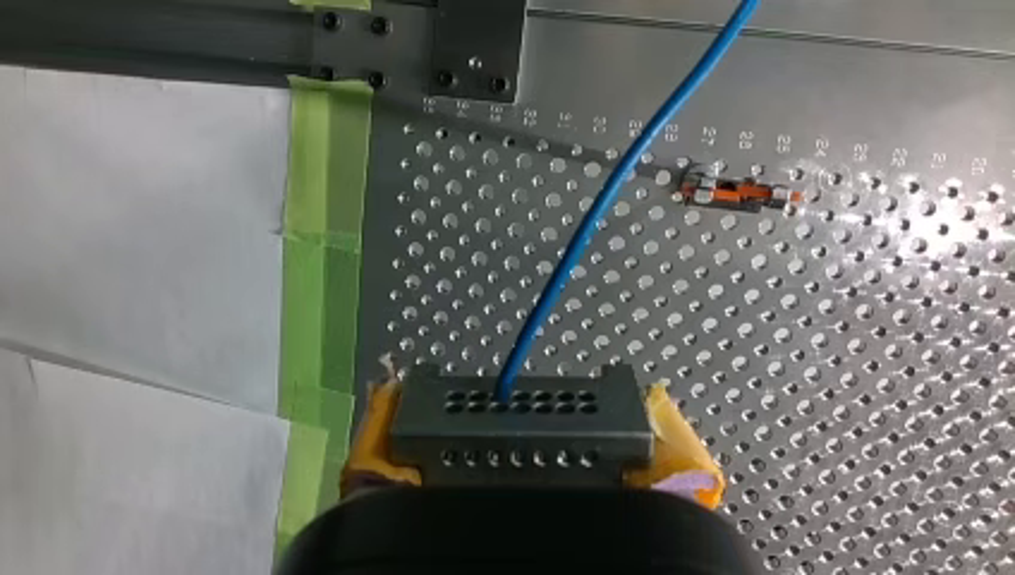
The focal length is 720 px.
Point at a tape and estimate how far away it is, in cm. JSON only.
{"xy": [324, 180], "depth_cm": 43.9}
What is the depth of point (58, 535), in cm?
53.8
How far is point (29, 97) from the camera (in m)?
0.467
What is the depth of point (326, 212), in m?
0.443
